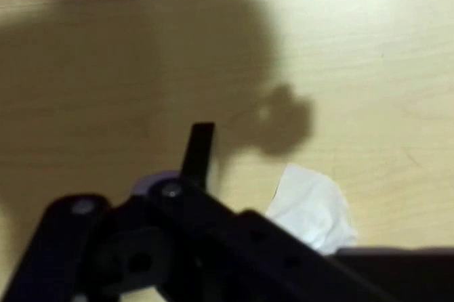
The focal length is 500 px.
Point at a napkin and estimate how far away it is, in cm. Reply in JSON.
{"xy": [313, 208], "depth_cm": 42.4}
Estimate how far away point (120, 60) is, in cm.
39.1
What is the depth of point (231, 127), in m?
0.41
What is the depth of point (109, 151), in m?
0.41
